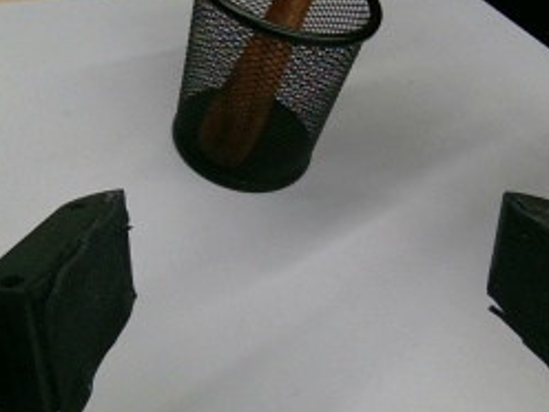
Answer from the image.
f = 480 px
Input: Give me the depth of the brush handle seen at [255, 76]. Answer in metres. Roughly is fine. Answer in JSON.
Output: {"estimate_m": 0.21}
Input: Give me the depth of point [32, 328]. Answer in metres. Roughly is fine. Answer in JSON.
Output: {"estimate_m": 0.07}
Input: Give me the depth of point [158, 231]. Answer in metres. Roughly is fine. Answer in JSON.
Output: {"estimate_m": 0.24}
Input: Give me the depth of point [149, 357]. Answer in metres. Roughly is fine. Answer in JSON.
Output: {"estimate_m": 0.19}
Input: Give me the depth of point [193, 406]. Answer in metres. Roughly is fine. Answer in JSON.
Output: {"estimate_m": 0.19}
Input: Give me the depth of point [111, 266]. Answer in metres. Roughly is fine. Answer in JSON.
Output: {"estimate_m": 0.09}
